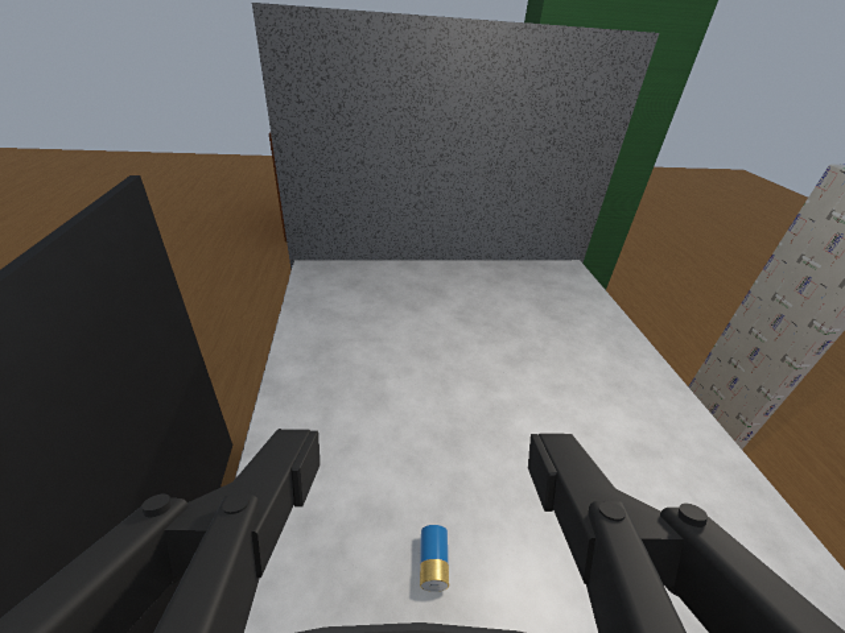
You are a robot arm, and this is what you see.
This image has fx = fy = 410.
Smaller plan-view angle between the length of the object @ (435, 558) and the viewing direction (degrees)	2 deg
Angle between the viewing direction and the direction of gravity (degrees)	54 deg
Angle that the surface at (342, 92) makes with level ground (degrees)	90 deg
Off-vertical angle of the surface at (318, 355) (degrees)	90 deg
